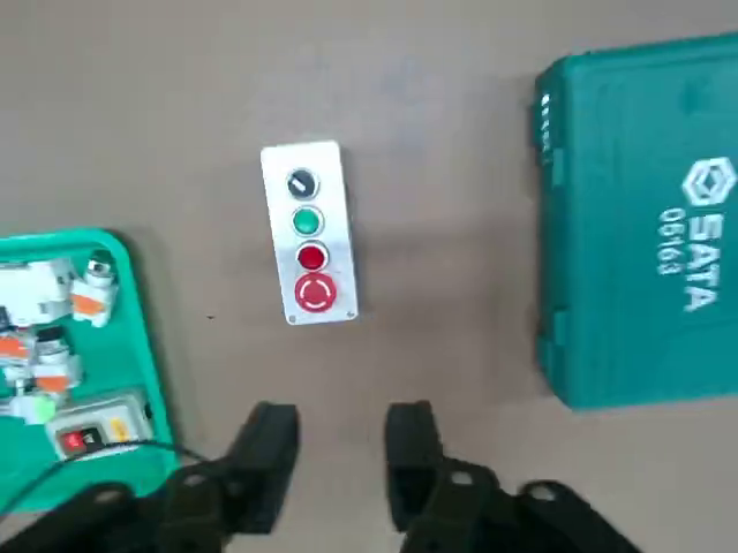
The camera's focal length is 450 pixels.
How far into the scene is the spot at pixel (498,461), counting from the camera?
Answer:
0.56 metres
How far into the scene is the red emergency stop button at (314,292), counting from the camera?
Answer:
0.41 metres
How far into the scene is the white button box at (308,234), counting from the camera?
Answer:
0.41 metres
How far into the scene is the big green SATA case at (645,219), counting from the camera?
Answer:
0.41 metres
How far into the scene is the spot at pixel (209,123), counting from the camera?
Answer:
0.46 metres
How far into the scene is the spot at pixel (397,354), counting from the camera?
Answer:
0.52 metres
